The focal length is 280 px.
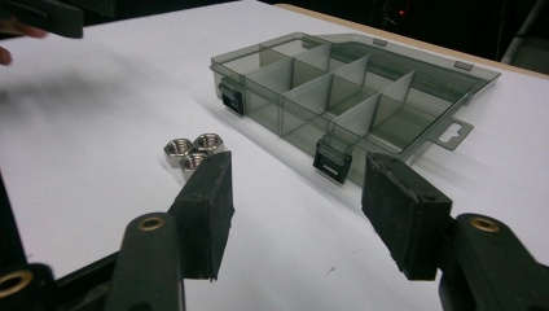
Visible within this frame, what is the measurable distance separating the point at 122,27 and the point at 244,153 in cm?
38.7

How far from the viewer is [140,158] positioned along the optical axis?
22.3 centimetres

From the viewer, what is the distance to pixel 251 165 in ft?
0.720

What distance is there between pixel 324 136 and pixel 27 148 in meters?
0.239

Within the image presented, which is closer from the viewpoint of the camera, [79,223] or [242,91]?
[79,223]

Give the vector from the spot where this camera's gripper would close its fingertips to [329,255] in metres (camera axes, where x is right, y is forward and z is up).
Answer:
(0.023, 0.051, -0.052)

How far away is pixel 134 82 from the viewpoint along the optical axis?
0.321 meters

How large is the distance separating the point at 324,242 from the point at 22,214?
19.3 cm

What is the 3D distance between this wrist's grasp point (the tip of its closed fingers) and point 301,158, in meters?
0.115

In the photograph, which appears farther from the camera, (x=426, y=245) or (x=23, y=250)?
(x=23, y=250)

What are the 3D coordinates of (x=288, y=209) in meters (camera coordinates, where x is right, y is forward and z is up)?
(0.009, 0.188, -0.036)

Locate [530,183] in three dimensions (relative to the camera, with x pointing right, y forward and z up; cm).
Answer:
(19.3, 21.1, -2.1)

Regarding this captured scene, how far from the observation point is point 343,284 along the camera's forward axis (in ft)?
0.495

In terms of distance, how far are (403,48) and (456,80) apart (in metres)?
0.101

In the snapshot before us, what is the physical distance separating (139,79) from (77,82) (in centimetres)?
6.8

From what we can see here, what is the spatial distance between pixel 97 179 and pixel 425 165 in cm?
25.0

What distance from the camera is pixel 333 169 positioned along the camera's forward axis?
7.84 inches

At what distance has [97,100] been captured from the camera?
0.945 feet

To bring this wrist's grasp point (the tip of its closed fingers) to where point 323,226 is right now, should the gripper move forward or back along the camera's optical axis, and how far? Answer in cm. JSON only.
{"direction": "forward", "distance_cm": 6.6}

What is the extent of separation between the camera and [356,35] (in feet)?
1.395

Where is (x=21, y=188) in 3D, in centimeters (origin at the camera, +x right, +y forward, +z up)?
(-17.7, 19.6, -2.3)

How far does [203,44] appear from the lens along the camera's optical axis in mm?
414

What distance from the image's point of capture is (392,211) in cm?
7.9

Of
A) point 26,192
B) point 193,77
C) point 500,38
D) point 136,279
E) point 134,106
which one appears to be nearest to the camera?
point 136,279

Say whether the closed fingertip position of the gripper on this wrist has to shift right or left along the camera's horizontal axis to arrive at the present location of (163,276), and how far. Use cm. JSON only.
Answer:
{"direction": "left", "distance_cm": 2.8}

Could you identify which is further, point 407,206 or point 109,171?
point 109,171

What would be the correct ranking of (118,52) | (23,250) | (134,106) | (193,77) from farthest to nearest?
1. (118,52)
2. (193,77)
3. (134,106)
4. (23,250)
